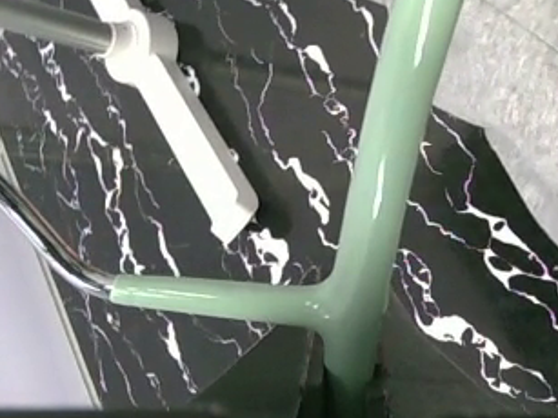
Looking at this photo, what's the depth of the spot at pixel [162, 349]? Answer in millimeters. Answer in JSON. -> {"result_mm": 554}
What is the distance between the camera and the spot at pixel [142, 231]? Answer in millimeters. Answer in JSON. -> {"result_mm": 578}
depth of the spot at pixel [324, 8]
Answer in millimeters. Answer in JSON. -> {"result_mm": 450}
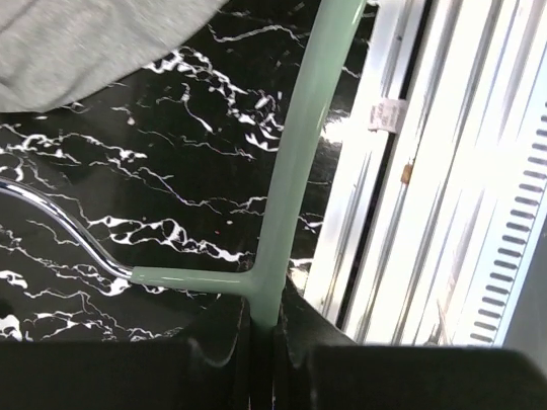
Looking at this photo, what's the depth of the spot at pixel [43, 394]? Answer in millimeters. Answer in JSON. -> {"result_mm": 30}
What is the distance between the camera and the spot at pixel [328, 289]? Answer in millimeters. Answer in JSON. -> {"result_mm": 350}
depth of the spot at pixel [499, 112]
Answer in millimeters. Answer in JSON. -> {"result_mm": 319}
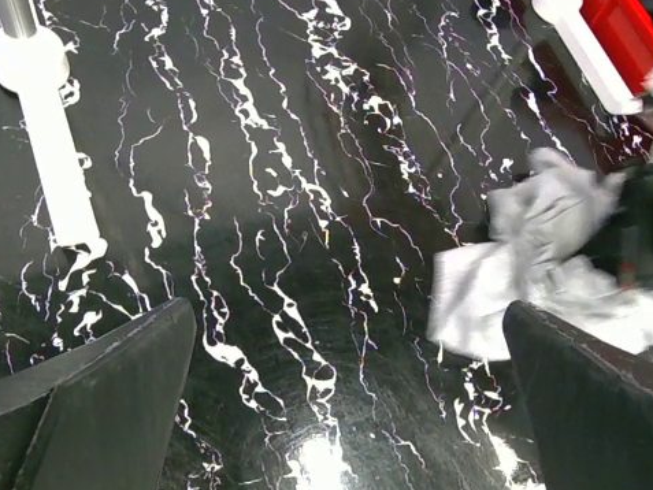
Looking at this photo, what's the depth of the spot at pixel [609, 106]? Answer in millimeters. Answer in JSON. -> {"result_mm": 611}
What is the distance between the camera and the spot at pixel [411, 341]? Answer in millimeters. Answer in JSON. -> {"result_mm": 447}
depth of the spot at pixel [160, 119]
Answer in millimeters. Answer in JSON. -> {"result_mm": 491}
